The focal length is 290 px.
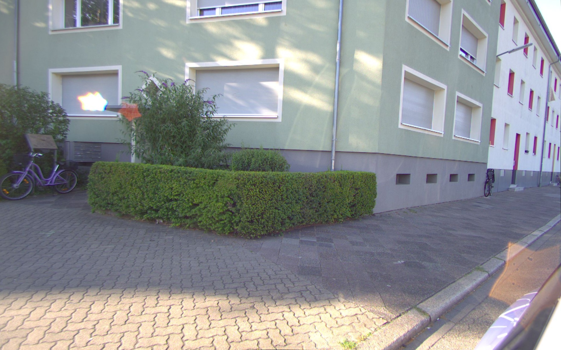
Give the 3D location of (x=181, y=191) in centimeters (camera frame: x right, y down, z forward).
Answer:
(-167, 33, 509)

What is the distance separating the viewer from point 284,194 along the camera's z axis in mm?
5210

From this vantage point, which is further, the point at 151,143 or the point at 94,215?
the point at 151,143

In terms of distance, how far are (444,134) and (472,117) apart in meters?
4.03

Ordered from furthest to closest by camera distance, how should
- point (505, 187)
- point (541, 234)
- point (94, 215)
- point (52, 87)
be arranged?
1. point (505, 187)
2. point (52, 87)
3. point (541, 234)
4. point (94, 215)

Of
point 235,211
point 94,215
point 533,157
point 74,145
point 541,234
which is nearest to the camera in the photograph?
point 235,211

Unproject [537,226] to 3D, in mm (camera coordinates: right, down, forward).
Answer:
(6711, 1365, 7472)

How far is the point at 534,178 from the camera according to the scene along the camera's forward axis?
868 inches

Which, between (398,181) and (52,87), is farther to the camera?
(52,87)

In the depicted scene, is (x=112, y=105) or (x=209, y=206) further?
(x=112, y=105)

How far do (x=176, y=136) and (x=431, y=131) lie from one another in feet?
26.3

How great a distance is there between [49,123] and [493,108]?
1761 centimetres

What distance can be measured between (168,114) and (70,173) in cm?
420

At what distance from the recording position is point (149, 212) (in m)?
5.41

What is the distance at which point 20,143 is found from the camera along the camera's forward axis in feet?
25.8

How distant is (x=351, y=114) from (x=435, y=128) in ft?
14.7

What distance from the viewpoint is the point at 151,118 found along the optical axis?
6067 mm

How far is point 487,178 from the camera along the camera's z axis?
14054mm

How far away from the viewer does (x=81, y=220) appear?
5.29m

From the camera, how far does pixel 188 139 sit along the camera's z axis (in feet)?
20.6

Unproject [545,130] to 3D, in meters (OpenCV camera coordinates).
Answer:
(21.77, -3.19, 23.50)

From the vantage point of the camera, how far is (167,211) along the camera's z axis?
5.23 metres

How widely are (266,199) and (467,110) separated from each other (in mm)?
11452
